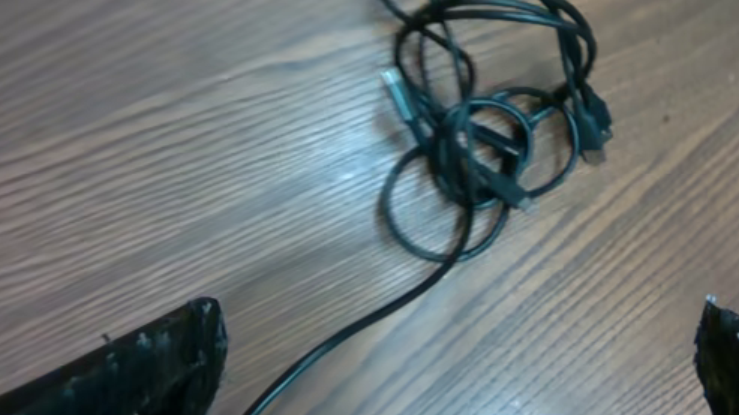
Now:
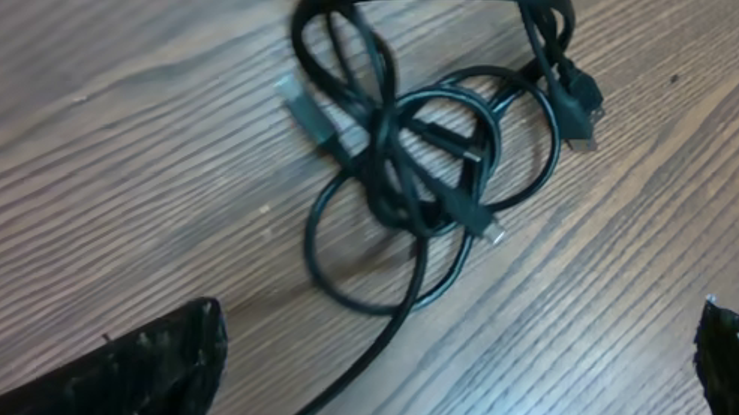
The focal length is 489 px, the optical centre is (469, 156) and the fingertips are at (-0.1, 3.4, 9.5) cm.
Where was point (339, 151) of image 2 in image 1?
[418, 131]
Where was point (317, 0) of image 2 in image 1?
[420, 19]
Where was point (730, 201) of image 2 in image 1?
[711, 219]
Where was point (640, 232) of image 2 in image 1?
[637, 235]
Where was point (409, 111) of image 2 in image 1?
[468, 113]
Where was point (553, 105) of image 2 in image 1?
[576, 119]
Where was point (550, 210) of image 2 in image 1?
[566, 207]
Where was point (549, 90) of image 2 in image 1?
[573, 107]
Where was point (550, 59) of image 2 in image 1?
[576, 83]
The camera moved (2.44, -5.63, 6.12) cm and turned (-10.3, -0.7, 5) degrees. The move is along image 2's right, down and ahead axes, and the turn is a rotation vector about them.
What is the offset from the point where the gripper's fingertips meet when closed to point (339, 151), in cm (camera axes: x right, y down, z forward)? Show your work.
Same point in image 1: (418, 131)
Lens distortion: small
Corrected for the turn = (418, 131) rotated by (10.3, 0.7, -5) degrees = (417, 46)
Shift in y = 46 − 151 = -105 px
Pixels from centre = 46 − 156 = -110 px
Depth = (focal length × move down − pixels from centre × move ahead) / shift = (489 × (-5.63) − (-110) × 6.12) / (-105) = (-2753.07 − (-673.2)) / (-105) = -2079.87 / (-105) = 19.8 cm
Right of the camera = (x − centre x) × depth / focal length = (339 − 469) × 19.8 / 489 = -5.3 cm
Down from the camera = (y − centre y) × depth / focal length = (151 − 156) × 19.8 / 489 = -0.2 cm
From the fingertips = (right, down, depth) − fingertips = (-5.3, -0.2, 19.8) − (-0.1, 3.4, 9.5) = (-5.2, -3.6, 10.3) cm
Is that point where the fingertips would close? no
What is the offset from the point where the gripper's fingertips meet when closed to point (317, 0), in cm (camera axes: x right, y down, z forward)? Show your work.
Same point in image 1: (420, 19)
Lens distortion: small
Corrected for the turn = (420, 19) rotated by (10.3, 0.7, -5) degrees = (406, -77)
Shift in x = 406 − 317 = 89 px
Pixels from centre = 406 − 469 = -63 px
Depth = (focal length × move right − pixels from centre × move ahead) / shift = (489 × 2.44 − (-63) × 6.12) / 89 = (1193.16 − (-385.56)) / 89 = 1578.72 / 89 = 17.7 cm
Right of the camera = (x − centre x) × depth / focal length = (317 − 469) × 17.7 / 489 = -5.5 cm
Down from the camera = (y − centre y) × depth / focal length = (0 − 156) × 17.7 / 489 = -5.6 cm
From the fingertips = (right, down, depth) − fingertips = (-5.5, -5.6, 17.7) − (-0.1, 3.4, 9.5) = (-5.4, -9.0, 8.2) cm
Is that point where the fingertips would close? no
